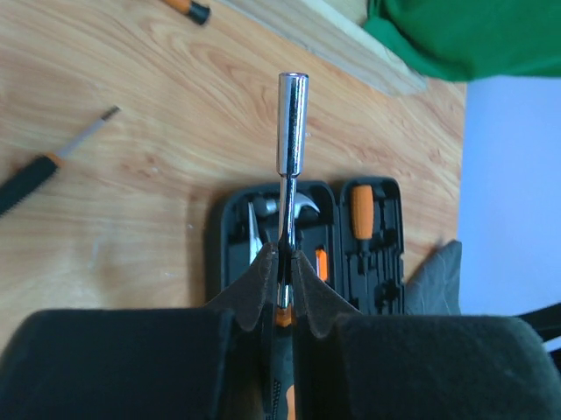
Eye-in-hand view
**Question:** Give an estimate of the distance between the point at (223, 162) and the point at (479, 364).
Options: 991 mm | 273 mm | 520 mm
**Answer:** 273 mm

**Question:** Give me the direct distance from the point at (215, 194) to the point at (347, 61).
Options: 228 mm | 346 mm | 526 mm
**Answer:** 228 mm

**Question:** Where along the depth axis is the point at (13, 89), counting from the camera?
Options: 185 mm | 36 mm | 63 mm | 107 mm
**Answer:** 185 mm

**Question:** What distance is the point at (39, 202) from the camera at?
Options: 194 mm | 104 mm | 363 mm | 678 mm
**Answer:** 194 mm

**Question:** Less than 14 mm between the lens and the point at (479, 364)?
Options: No | Yes
**Answer:** No

**Question:** Distance, the point at (95, 133) to the point at (13, 89)?
Options: 28 mm | 18 mm | 45 mm
**Answer:** 45 mm

**Question:** What distance is the point at (347, 61) from the camera at?
Options: 387 mm | 60 mm | 112 mm | 208 mm
**Answer:** 387 mm

**Question:** At what distance from the camera does the point at (223, 162) appear?
Options: 174 mm | 289 mm
**Answer:** 289 mm

